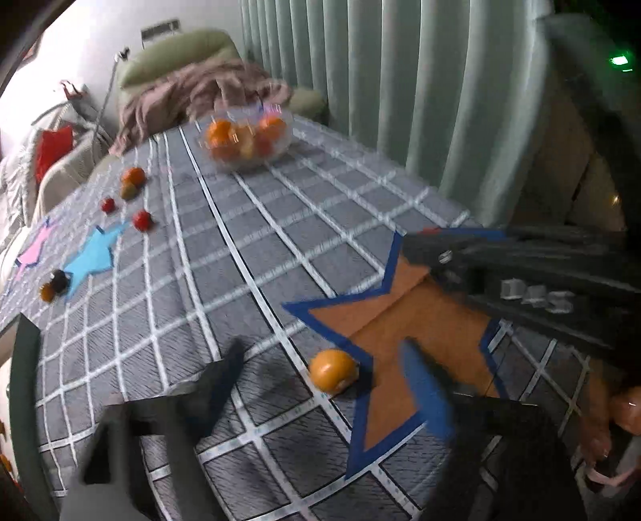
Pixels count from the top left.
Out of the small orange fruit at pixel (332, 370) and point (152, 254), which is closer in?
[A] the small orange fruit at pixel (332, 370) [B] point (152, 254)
A
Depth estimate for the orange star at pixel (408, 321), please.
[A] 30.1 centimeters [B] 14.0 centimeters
B
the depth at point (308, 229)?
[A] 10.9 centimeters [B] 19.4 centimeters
B
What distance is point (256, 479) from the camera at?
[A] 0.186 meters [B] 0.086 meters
B
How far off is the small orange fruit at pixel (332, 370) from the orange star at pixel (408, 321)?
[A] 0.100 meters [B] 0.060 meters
B
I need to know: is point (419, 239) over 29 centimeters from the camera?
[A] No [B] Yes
A
